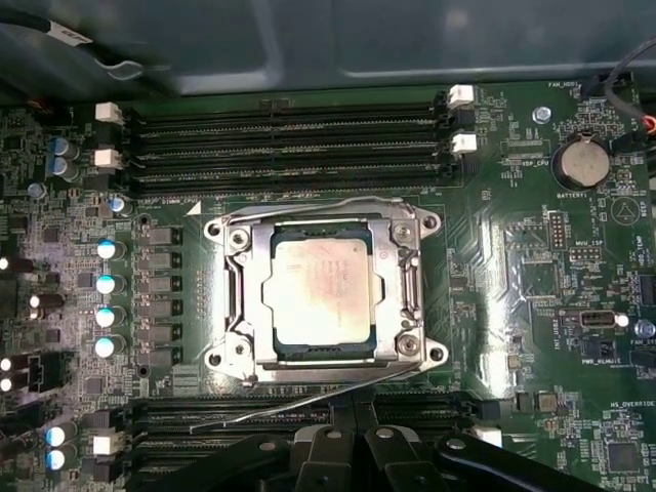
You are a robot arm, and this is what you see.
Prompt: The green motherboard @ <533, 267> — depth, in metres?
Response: 0.173

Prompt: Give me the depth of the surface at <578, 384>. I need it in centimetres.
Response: 16.8

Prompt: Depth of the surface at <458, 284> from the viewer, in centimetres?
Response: 17.3

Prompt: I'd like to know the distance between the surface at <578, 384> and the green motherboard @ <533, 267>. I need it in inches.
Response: 2.1

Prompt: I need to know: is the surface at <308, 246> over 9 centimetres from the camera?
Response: yes

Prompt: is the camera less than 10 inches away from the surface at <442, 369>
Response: yes

